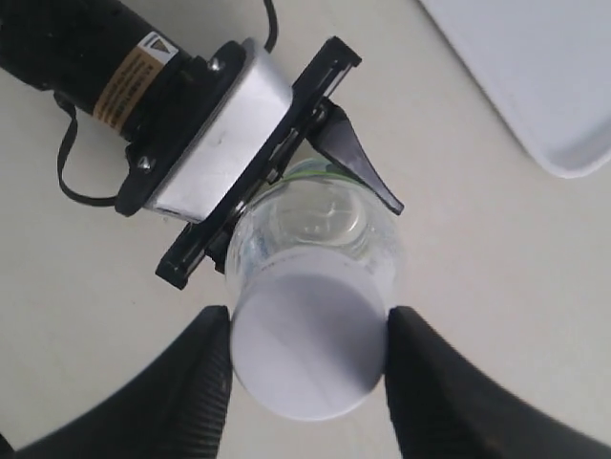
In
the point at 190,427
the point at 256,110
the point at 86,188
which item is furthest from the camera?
the point at 86,188

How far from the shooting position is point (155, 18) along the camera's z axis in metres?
0.340

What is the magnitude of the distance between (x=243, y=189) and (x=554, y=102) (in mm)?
250

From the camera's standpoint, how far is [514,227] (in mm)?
358

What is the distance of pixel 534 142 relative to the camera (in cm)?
35.5

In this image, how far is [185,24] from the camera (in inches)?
13.44

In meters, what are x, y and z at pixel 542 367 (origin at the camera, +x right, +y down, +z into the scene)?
(0.181, 0.119, 0.361)

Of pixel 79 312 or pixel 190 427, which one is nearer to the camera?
pixel 190 427

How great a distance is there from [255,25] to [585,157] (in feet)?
0.863

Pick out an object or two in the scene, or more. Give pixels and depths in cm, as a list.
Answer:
- tray [544, 67]: 35.5 cm
- white bottle cap [307, 346]: 10.1 cm

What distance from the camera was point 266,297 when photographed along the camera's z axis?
0.104 meters

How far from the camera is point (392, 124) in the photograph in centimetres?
35.2

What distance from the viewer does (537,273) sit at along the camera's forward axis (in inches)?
14.14

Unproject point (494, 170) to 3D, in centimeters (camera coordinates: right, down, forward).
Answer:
(14.3, -3.0, 35.6)

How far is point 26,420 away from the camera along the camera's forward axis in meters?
0.343

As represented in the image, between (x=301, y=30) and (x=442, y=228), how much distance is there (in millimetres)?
180

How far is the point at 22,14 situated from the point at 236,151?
13.0 cm

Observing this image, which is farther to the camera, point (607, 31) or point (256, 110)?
point (607, 31)
